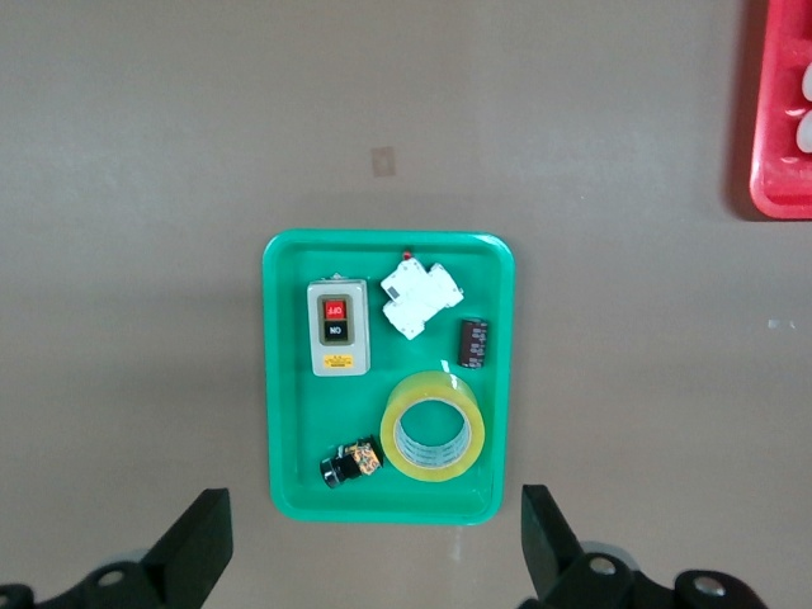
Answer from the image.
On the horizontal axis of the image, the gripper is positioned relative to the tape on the left.
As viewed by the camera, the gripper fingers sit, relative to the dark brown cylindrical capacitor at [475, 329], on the left.
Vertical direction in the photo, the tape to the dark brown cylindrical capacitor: up.
